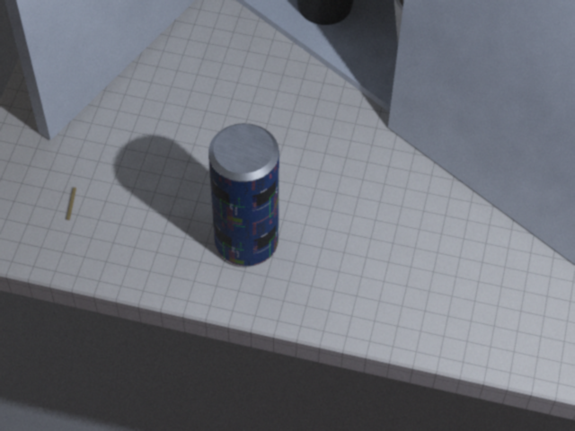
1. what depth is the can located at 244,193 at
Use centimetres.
97.9
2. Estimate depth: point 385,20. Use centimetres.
120.9
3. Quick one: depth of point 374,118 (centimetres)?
115.8
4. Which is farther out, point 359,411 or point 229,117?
point 359,411
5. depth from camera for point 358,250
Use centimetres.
108.5
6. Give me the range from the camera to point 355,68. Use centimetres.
117.8
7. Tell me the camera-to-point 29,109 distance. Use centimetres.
116.0
